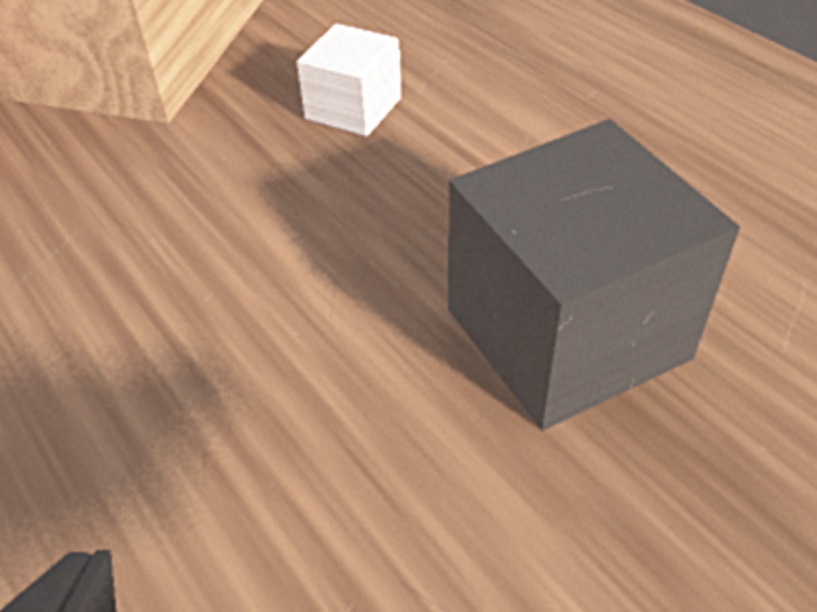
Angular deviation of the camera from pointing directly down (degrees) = 42
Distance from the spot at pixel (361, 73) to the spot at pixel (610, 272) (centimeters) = 13.3
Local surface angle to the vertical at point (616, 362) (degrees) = 0
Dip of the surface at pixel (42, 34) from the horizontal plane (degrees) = 90
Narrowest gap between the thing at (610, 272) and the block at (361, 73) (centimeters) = 8.4
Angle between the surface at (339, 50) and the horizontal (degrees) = 0
